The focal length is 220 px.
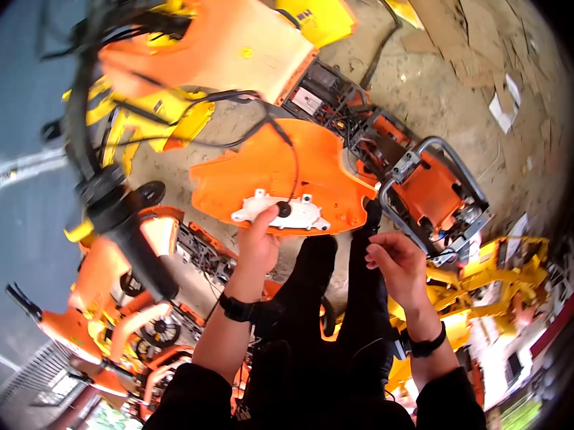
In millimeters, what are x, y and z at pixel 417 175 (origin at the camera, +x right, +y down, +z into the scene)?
(470, -141, 683)

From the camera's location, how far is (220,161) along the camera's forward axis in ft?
1.173

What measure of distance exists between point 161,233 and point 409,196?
109.0cm

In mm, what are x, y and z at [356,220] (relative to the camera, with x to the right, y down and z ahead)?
(124, 10, 379)

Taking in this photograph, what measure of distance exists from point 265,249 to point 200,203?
0.135 m

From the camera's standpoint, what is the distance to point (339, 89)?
0.677 meters

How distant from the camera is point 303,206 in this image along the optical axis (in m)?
0.370

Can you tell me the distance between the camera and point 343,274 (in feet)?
4.007

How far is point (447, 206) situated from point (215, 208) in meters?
0.683

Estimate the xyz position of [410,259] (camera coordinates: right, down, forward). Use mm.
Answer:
(176, 62, 274)

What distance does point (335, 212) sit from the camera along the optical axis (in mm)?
389

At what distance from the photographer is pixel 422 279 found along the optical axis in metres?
0.263

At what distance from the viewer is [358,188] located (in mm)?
399

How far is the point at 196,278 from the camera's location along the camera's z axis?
1.373m

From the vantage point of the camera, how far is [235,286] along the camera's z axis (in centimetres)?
32.3
